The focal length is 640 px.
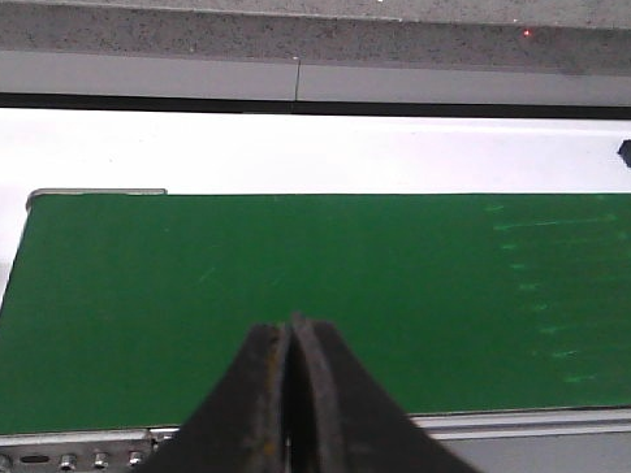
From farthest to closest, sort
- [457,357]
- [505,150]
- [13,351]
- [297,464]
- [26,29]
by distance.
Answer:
[505,150] → [26,29] → [457,357] → [13,351] → [297,464]

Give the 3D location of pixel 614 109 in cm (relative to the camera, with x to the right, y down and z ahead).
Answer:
(28.1, -12.0, 61.5)

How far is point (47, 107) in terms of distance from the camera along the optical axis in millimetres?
538

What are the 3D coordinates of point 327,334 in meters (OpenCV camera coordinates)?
(0.002, 0.017, 0.111)

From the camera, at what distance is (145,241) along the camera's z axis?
350 mm

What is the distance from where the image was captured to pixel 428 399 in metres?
0.30

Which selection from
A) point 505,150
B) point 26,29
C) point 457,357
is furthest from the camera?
point 505,150

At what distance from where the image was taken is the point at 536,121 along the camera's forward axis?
23.55 inches

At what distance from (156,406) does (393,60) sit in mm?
365

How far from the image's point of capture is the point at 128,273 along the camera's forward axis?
0.33 meters

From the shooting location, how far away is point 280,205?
15.03 inches

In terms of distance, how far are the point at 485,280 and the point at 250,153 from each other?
0.24 metres

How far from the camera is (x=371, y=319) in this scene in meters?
0.33

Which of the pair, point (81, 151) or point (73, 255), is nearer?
point (73, 255)

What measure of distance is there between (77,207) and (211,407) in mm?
306

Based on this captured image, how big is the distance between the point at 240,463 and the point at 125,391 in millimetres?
234

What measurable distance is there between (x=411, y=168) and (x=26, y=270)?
0.32 m

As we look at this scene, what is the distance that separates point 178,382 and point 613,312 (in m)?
0.23

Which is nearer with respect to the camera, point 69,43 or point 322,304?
point 322,304

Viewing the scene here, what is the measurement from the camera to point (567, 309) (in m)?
0.35

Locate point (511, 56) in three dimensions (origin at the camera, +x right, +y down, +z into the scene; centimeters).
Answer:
(16.6, -15.3, 54.7)

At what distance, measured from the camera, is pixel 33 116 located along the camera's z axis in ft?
1.71

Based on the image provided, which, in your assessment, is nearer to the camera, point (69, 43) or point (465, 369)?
point (465, 369)
